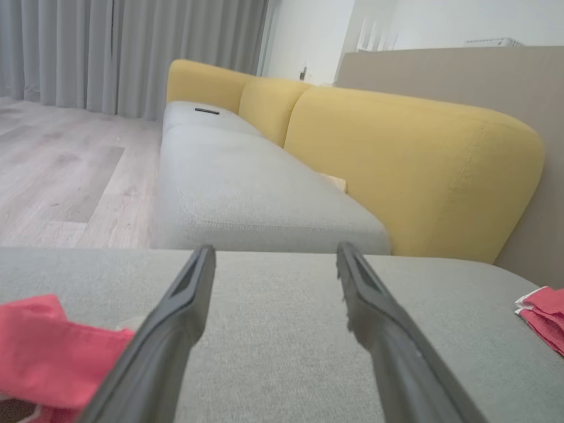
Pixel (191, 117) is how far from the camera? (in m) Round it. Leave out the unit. 1.72
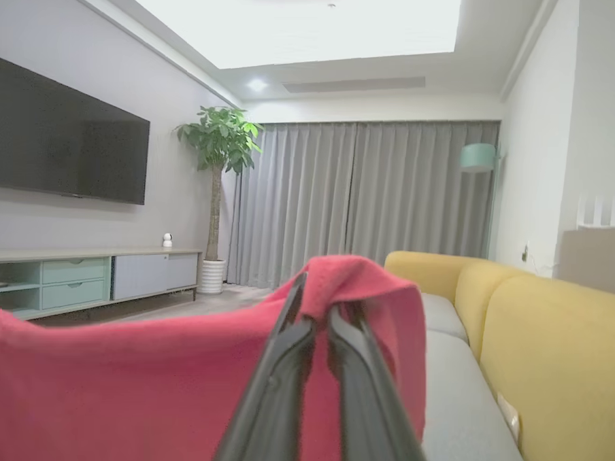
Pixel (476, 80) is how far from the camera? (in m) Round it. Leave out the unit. 3.28
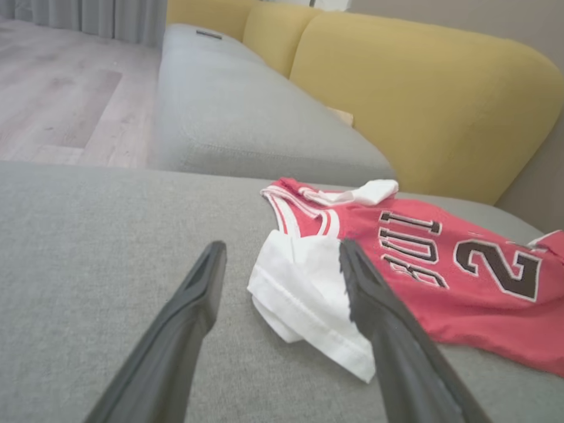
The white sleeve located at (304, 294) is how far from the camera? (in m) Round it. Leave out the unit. 0.18
